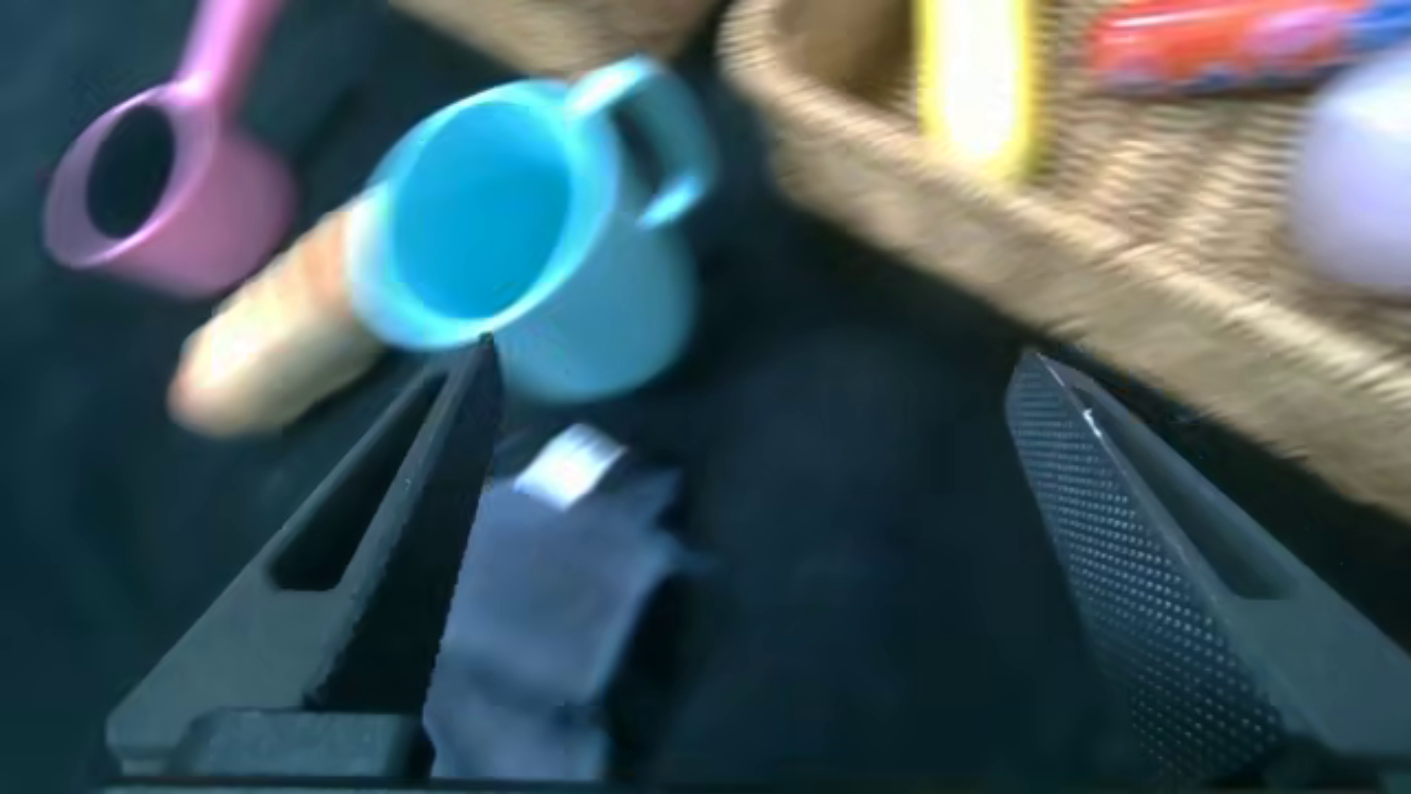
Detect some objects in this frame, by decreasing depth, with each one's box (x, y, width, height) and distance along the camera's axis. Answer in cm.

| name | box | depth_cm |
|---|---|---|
| pink scoop | [44, 0, 249, 296] | 35.5 |
| tan cylindrical object | [168, 201, 216, 236] | 30.1 |
| light blue mug | [346, 57, 373, 344] | 24.3 |
| wicker basket | [723, 0, 688, 518] | 22.3 |
| yellow object | [913, 0, 128, 181] | 22.0 |
| dark gray cloth | [423, 461, 258, 320] | 21.7 |
| red and blue packet | [1089, 0, 322, 95] | 21.6 |
| white round object | [1290, 46, 121, 250] | 17.9 |

